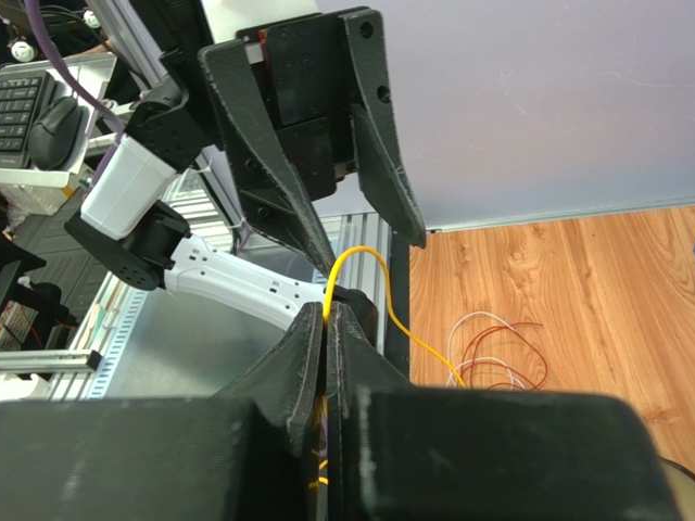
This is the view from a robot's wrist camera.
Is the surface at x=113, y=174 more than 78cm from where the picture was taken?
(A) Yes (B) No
(B)
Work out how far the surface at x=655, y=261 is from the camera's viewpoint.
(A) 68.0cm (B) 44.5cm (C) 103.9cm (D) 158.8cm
(A)
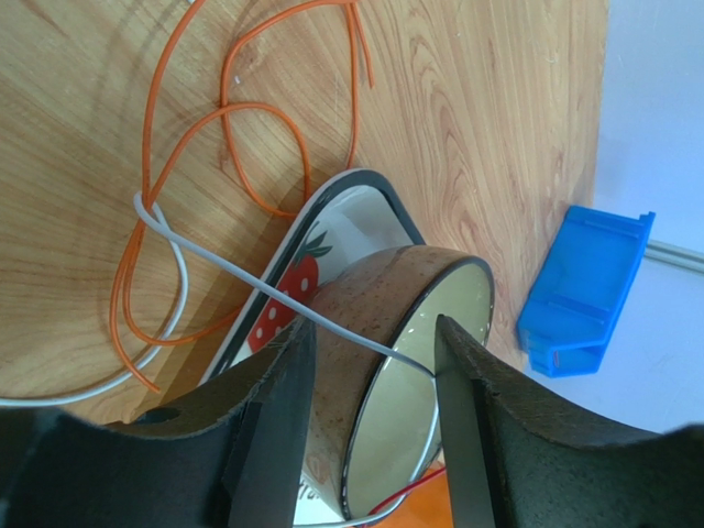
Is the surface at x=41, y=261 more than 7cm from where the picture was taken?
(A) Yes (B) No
(A)
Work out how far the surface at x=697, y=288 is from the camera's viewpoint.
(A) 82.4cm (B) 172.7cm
(A)
